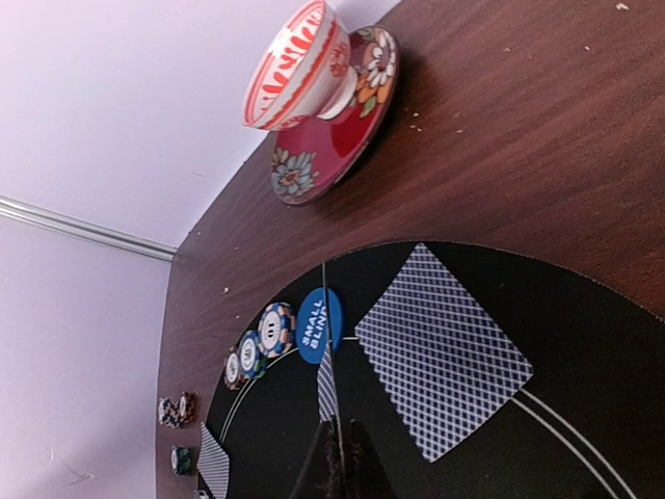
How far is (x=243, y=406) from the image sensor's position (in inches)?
10.83

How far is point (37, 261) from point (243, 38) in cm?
63.8

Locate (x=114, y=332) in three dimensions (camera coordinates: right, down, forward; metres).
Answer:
(-0.465, 0.179, 0.621)

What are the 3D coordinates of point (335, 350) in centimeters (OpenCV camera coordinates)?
(-0.1, 6.1, 20.0)

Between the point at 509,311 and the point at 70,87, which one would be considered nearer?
the point at 509,311

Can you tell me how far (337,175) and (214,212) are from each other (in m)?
0.338

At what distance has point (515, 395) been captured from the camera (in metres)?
0.112

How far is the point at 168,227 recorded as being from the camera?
674 mm

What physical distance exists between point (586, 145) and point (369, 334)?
0.139m

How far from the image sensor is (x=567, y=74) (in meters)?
0.124

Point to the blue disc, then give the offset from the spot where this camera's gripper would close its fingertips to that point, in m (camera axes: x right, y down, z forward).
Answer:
(317, 324), offset (-0.014, -0.006, 0.124)

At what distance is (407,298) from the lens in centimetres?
16.9

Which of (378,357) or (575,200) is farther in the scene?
(378,357)

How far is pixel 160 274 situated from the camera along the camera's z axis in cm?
73.6

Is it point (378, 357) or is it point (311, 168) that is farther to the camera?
point (311, 168)

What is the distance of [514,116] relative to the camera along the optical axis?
145mm

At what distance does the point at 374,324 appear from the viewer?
0.181 meters

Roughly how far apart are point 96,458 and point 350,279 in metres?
0.684
